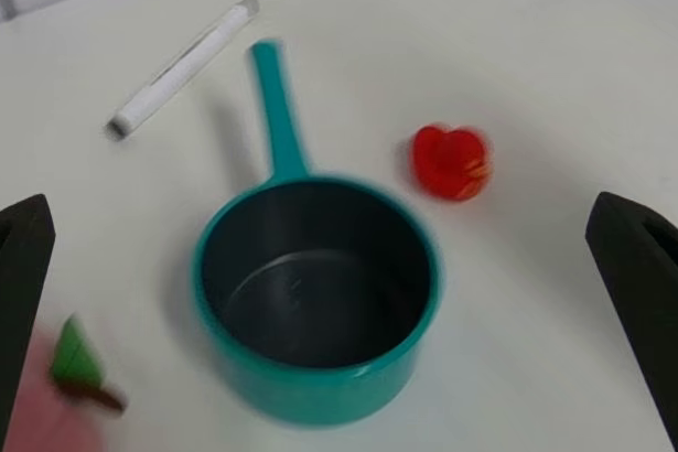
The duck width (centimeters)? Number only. 4.7
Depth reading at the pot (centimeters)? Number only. 37.6
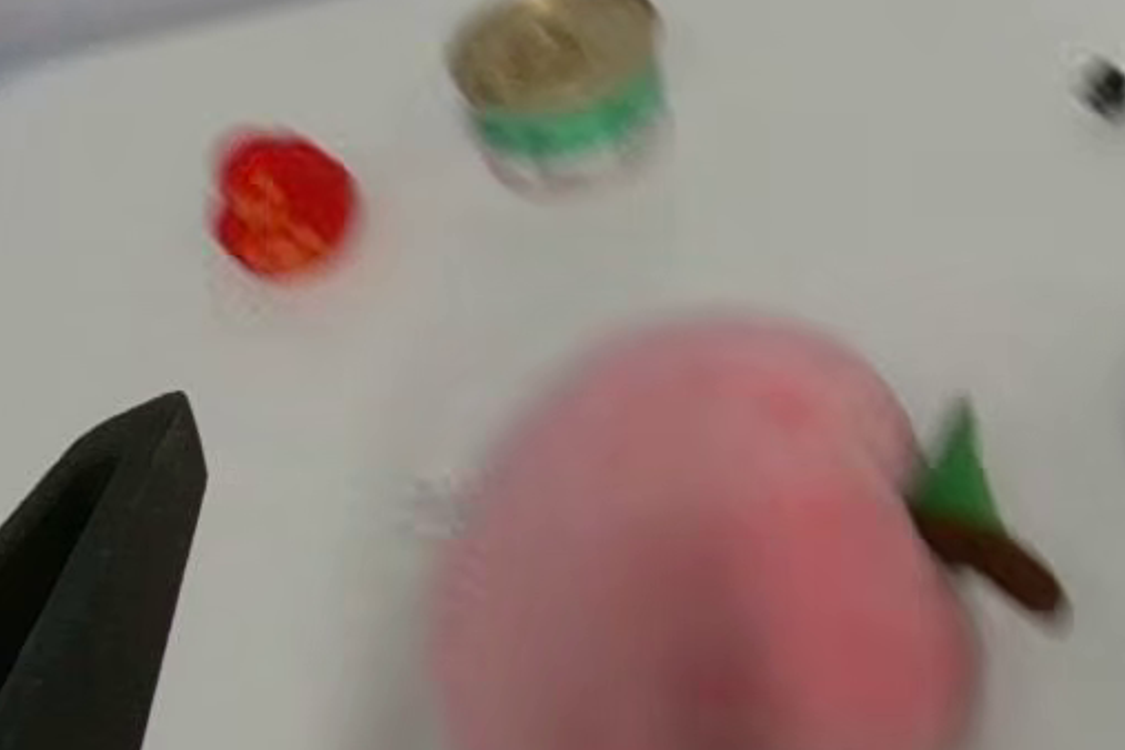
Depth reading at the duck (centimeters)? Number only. 42.6
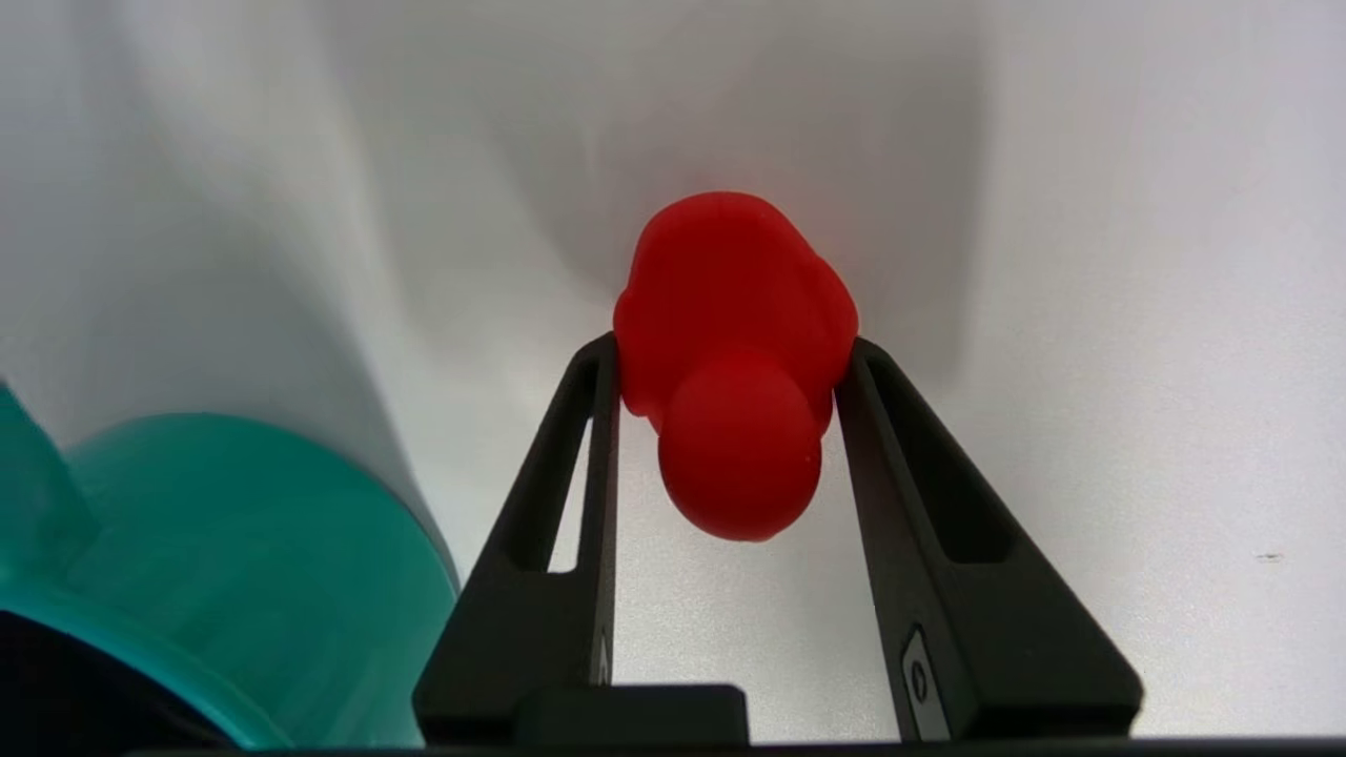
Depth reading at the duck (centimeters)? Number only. 10.1
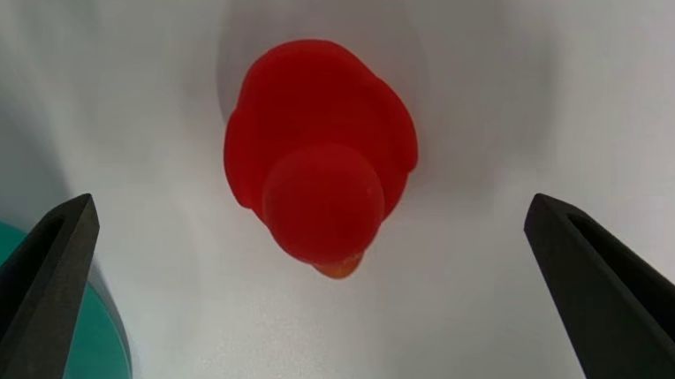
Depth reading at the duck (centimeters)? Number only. 12.2
